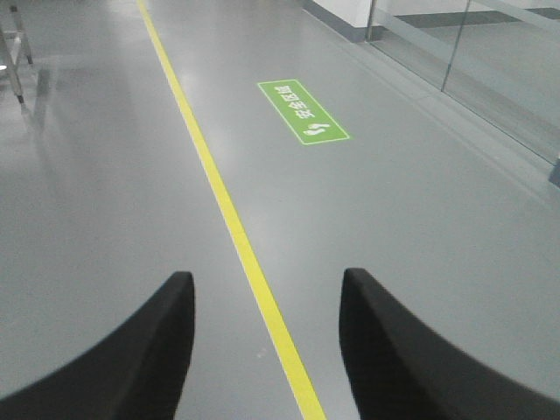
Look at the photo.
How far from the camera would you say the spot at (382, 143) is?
7.1 ft
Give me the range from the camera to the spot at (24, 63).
8.9 ft
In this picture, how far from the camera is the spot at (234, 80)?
8.8 ft
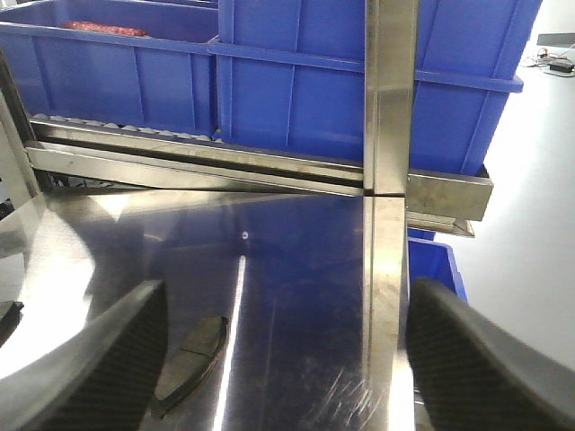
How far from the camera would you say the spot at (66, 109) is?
2.7 ft
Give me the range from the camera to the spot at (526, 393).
0.2 ft
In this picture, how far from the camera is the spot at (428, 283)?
0.4 ft
